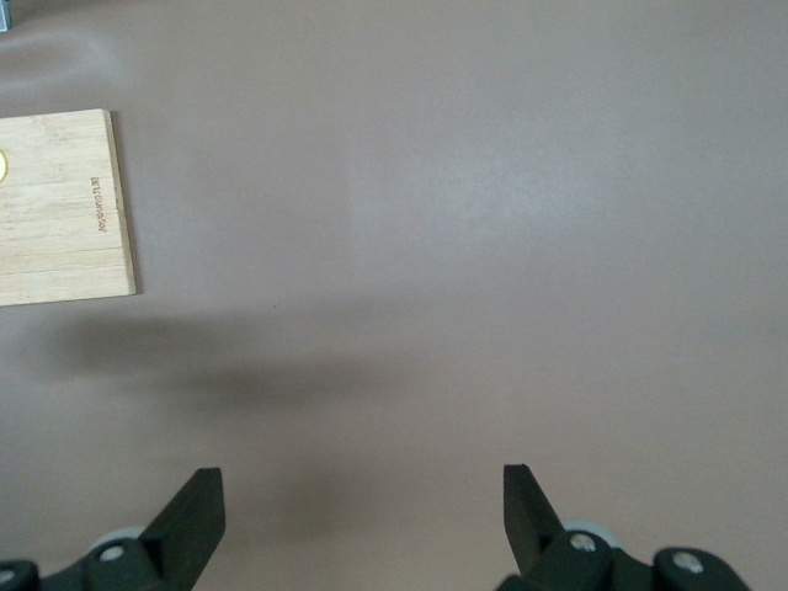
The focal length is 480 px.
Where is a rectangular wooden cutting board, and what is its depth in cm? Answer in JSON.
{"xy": [64, 237], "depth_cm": 61.4}
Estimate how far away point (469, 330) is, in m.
0.620
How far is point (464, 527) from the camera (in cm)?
65.3
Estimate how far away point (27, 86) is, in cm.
61.0
